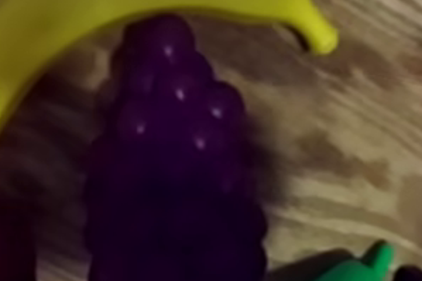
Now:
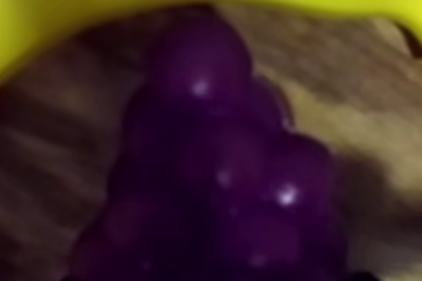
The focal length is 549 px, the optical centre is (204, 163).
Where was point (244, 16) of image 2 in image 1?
[200, 28]
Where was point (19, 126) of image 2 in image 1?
[54, 100]
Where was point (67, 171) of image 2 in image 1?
[85, 131]
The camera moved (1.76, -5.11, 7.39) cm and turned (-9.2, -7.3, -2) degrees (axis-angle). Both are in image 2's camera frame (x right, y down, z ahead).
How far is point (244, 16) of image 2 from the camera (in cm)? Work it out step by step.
In image 1: (200, 28)
Lens distortion: small
Without the rotation = (200, 28) rotated by (9.2, 7.3, 2) degrees = (279, -71)
Disparity in y = -71 - 16 = -87 px
Pixels from centre = -71 - 163 = -234 px
Depth = (focal length * move down - pixels from centre * move ahead) / disparity = (549 * (-5.11) - (-234) * 7.39) / (-87) = (-2805.39 - (-1729.26)) / (-87) = -1076.13 / (-87) = 12.4 cm
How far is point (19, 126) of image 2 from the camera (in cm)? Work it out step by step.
In image 1: (54, 100)
Lens distortion: too large to triangulate
Estimated depth: about 13.8 cm
